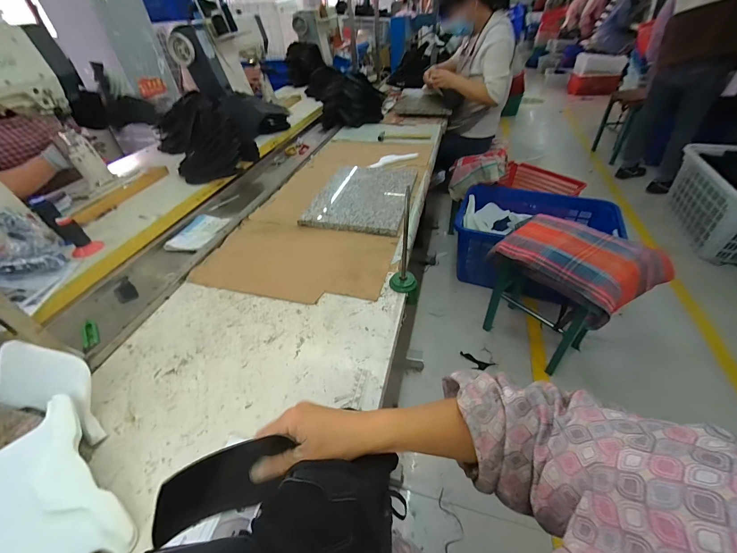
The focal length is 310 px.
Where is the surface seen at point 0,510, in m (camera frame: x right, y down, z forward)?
(-0.427, 0.272, 0.363)

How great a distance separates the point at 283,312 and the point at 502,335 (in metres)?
1.139

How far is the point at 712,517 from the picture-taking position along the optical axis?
0.529 feet

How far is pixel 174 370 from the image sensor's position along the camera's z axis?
0.573m

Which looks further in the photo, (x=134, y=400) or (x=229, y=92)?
(x=229, y=92)

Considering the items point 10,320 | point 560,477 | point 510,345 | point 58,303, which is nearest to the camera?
point 560,477

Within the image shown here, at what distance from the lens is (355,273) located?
724mm

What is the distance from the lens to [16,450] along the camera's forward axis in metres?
0.395

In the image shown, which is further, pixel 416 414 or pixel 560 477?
pixel 416 414

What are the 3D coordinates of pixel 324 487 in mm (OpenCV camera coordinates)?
(-33, 159, 235)

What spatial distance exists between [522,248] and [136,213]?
1219 millimetres

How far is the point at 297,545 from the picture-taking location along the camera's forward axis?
0.268 meters

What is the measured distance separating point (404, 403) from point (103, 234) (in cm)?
112.9

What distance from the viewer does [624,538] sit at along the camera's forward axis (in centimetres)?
18.9

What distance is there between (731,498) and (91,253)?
107.1 centimetres

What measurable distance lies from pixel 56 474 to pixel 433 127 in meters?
1.551

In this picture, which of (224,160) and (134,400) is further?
(224,160)

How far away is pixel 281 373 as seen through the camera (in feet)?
1.831

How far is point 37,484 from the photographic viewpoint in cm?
38.1

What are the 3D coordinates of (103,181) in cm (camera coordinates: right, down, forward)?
(-85.2, -30.7, 100.6)

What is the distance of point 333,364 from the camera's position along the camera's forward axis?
0.566m

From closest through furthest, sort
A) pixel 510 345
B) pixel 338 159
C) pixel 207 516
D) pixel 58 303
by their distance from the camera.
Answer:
1. pixel 207 516
2. pixel 58 303
3. pixel 338 159
4. pixel 510 345

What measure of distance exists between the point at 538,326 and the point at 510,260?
43.6 centimetres
